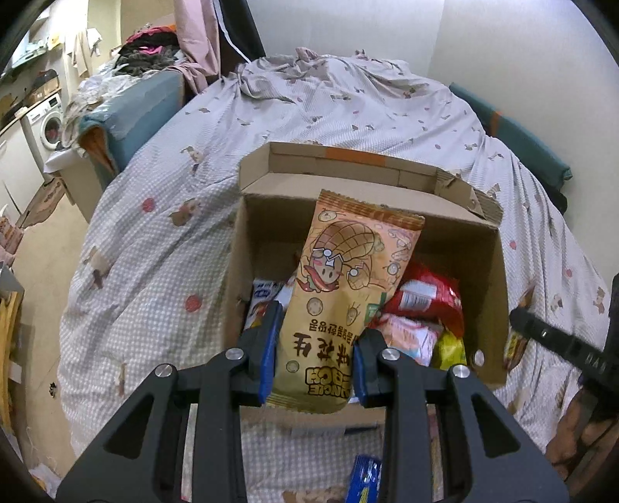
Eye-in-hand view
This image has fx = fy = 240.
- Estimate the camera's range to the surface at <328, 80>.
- It's 0.800 m away.
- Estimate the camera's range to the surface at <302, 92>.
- It's 0.765 m away.
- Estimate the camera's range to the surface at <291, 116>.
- It's 0.589 m away.
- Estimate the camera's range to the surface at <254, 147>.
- It's 0.476 m away.
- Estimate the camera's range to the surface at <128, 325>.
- It's 0.226 m away.
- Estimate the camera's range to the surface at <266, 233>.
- It's 0.258 m away.
